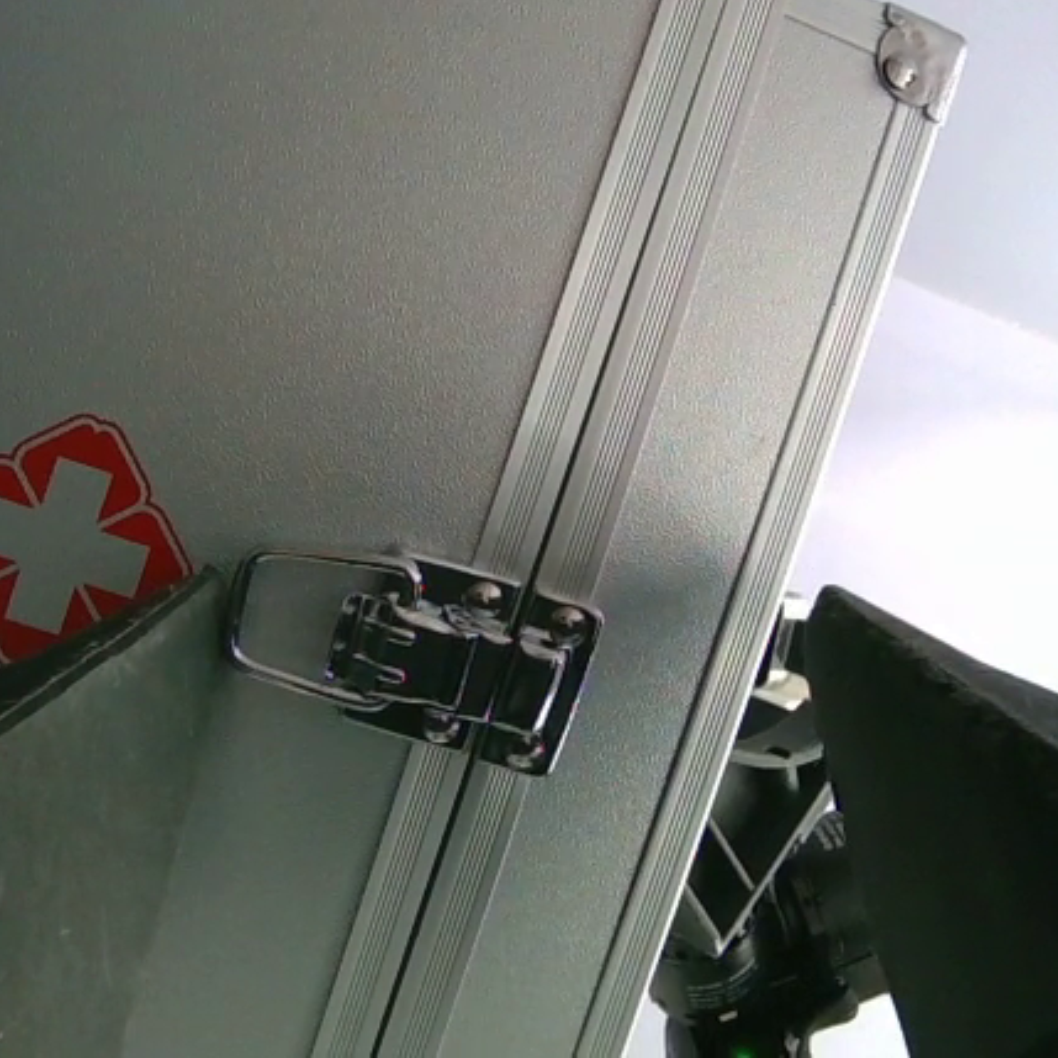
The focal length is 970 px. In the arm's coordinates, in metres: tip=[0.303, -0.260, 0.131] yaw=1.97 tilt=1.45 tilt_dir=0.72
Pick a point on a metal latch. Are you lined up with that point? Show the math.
Metal latch: pixel (450, 652)
Spot straight below the gripper: (322, 540)
Offset right in the image ≈ -0.006 m, after correcting for the viewing angle (in raw pixels, the point is right of the landing spot)
Offset up in the image ≈ 0.009 m, after correcting for the viewing angle (in raw pixels, the point is below the landing spot)
Image right, in the arm's axes = (cos(yaw), sin(yaw)) = (cos(1.97), sin(1.97)) = (-0.389, 0.921)
Image up, in the arm's axes = (-sin(yaw), cos(yaw)) = (-0.921, -0.389)
Move = offset right × image right + offset up × image up = -0.006 × (-0.389, 0.921) + 0.009 × (-0.921, -0.389) = (-0.006, -0.009) m
New position = tip + move = (0.303, -0.260) + (-0.006, -0.009) = (0.297, -0.269) m
Length of the move = √((-0.006)² + (-0.009)²) = 0.011 m
Lined up (within 0.02 m)? 0.011 < 0.02, so yes
